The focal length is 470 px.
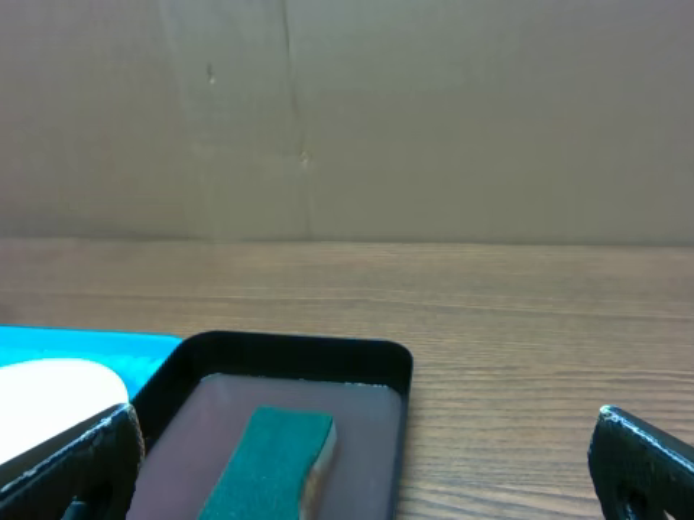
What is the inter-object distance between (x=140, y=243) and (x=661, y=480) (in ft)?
2.34

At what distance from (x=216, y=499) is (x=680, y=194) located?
58.2 cm

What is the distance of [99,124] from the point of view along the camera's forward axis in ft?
2.10

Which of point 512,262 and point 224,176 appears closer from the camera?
point 512,262

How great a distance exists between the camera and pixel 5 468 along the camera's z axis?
0.07m

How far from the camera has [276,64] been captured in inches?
21.87

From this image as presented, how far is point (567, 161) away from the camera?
0.54 m

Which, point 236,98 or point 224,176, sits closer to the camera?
point 236,98

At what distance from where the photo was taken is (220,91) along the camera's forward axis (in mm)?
583

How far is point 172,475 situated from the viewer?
12.19 inches

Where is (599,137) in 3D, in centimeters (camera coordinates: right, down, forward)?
(29.0, -14.0, 52.6)

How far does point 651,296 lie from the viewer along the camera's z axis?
46.7 centimetres

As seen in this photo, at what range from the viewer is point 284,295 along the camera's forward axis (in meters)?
0.52

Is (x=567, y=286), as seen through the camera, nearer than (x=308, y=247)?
Yes

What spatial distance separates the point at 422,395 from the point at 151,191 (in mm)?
497

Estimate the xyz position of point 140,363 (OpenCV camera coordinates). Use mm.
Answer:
(-183, 92, 423)

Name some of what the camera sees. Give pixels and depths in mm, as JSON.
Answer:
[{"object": "smaller glossy black tray", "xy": [295, 351], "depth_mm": 379}, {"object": "green sponge", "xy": [271, 455], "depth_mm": 280}]

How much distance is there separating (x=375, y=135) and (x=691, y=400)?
0.41m
